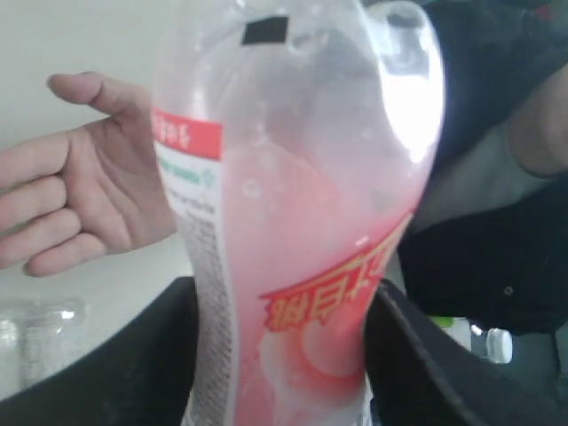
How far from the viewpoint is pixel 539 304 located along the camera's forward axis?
24.35 inches

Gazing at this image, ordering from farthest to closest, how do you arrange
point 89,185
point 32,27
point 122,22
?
point 122,22 → point 32,27 → point 89,185

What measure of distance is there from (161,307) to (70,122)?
316 mm

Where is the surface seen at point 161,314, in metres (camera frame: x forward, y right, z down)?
(0.093, -0.025, 0.026)

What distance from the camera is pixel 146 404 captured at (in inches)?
2.92

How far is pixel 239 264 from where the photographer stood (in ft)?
0.268

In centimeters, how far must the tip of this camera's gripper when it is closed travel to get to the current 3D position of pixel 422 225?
61.4

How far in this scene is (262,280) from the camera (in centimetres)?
8.2

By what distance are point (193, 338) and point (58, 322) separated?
0.699 ft

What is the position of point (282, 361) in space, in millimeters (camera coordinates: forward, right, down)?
(89, 0, 34)

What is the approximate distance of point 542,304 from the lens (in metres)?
0.616

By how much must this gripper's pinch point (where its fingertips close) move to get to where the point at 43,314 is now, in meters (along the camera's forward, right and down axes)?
(0.155, -0.150, 0.044)

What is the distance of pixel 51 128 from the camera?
351 mm

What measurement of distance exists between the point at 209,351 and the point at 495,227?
59.7 cm

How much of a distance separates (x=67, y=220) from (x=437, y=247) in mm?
573

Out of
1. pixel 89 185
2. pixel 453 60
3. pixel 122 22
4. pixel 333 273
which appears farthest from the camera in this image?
pixel 453 60

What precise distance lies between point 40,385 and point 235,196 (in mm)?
42

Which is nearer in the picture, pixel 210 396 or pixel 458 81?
pixel 210 396

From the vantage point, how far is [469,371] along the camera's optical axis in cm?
7.5

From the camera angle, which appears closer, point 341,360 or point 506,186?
point 341,360

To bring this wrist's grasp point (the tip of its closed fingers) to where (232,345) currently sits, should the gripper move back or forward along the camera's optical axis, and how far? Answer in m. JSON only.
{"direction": "back", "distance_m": 0.030}

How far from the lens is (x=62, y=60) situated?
365 mm

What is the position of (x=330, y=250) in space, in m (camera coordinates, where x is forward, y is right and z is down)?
(0.079, 0.009, 0.010)

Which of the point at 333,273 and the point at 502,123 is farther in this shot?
the point at 502,123

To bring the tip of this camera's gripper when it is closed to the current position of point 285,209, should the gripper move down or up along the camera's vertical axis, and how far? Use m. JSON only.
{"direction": "up", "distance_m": 0.029}

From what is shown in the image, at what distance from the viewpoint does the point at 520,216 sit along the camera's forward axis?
581 mm

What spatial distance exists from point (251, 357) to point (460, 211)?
0.603m
